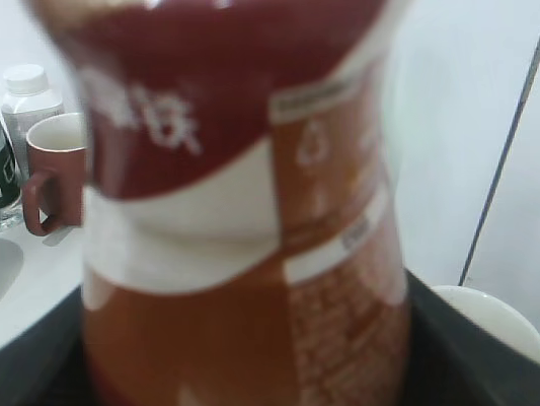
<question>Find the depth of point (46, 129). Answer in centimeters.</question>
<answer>53.3</answer>
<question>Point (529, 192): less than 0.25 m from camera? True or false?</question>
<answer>False</answer>
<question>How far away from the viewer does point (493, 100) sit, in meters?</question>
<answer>0.365</answer>
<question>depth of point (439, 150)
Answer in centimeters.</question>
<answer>41.0</answer>
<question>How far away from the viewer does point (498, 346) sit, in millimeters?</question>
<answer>82</answer>
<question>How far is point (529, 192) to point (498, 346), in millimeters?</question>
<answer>345</answer>
